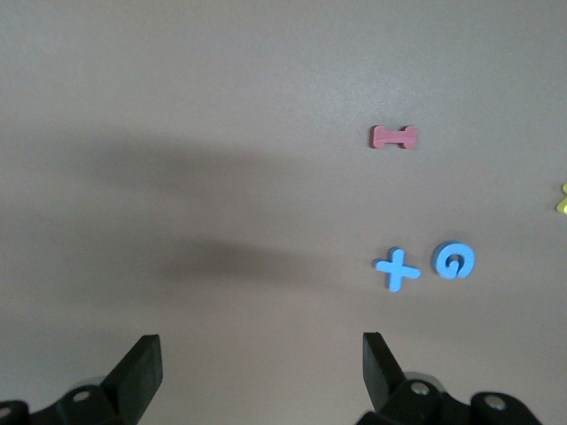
Given the surface at column 484, row 323 and the surface at column 240, row 69, return the one closer to the camera.

surface at column 240, row 69

Camera distance of the surface at column 233, row 200? (in centimeters) Number only.

27.1

Can you see whether the surface at column 353, row 297 or the surface at column 379, row 404 is farther from the camera?

surface at column 353, row 297

Let me check the distance from the surface at column 484, row 323 to the surface at column 529, row 158. (in centimeters) Number only.

14.6

How far does the surface at column 436, row 73 lie from the point of view of this shot? (in centimeters) Number only.

25.2

distance from camera to the surface at column 529, row 158? (in centimeters) Number only.

26.8

How far is the surface at column 353, row 297 away from the surface at column 379, row 404? (in centimeters) Number only.

17.4

Tell me the distance between the surface at column 233, row 200 and the surface at column 240, row 69. (in centimeters) Number only.

9.7

